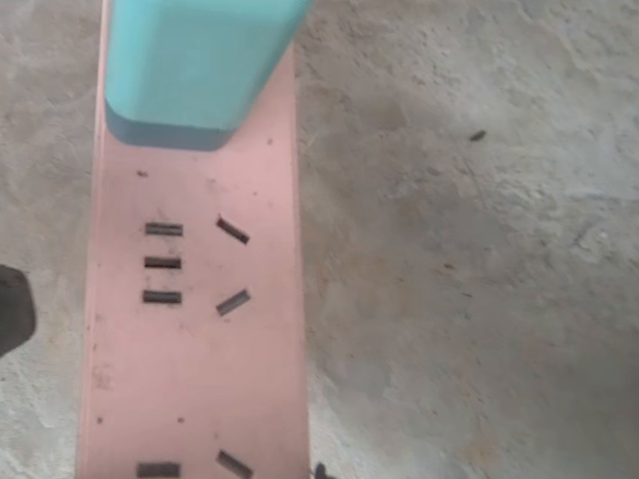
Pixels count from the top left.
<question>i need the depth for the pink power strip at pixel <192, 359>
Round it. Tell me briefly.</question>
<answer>9 cm from the camera.</answer>
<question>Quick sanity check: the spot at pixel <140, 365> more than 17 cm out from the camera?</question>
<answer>No.</answer>
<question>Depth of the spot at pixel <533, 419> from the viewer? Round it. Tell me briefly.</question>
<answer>About 17 cm.</answer>
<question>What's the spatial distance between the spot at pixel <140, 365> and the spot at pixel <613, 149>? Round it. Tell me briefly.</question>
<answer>Approximately 15 cm.</answer>
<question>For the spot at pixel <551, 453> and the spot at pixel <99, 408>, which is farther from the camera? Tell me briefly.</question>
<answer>I think the spot at pixel <551, 453>.</answer>
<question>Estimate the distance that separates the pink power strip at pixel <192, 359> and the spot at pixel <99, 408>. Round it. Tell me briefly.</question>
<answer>About 2 cm apart.</answer>
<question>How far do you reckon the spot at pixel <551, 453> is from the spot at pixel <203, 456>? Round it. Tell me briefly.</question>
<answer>I'd say 12 cm.</answer>
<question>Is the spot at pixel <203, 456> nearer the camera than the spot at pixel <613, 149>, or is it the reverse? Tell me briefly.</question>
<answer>The spot at pixel <203, 456> is nearer.</answer>
